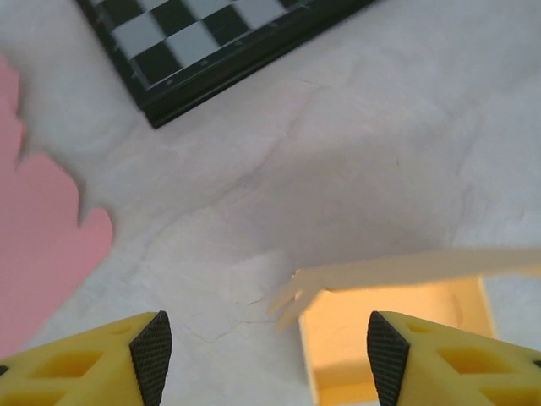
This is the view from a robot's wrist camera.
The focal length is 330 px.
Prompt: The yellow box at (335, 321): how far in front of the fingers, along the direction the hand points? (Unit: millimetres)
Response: 157 mm more.

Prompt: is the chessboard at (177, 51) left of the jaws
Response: Yep.

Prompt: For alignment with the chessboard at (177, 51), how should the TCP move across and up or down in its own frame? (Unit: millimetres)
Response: Shift 87 mm to the left and 65 mm up.

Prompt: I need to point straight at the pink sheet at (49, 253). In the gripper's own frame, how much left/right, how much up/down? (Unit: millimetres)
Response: The in-plane displacement from the gripper axis to the pink sheet at (49, 253) amounts to 212 mm to the left and 112 mm down.

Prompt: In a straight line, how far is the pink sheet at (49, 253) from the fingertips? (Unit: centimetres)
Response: Looks like 31.3 cm.

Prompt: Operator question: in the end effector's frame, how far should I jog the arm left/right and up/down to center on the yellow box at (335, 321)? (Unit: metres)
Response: The alignment correction needed for the yellow box at (335, 321) in gripper coordinates is 0.063 m to the right and 0.158 m down.

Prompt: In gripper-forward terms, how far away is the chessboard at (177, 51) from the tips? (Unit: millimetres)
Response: 293 mm more.

